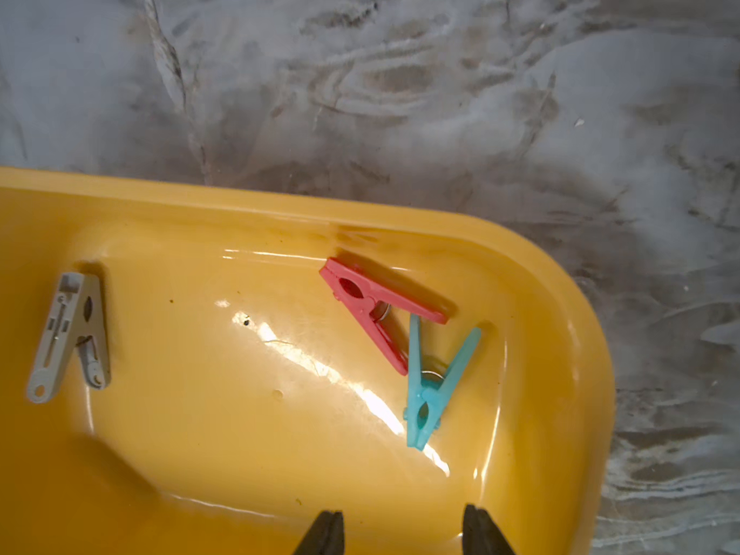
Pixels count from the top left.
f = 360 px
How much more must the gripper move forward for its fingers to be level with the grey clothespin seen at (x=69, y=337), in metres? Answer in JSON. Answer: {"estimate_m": 0.080}
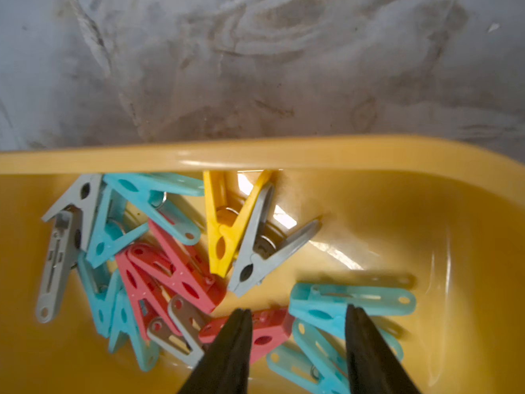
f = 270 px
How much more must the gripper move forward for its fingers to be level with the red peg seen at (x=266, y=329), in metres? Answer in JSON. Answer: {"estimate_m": 0.024}
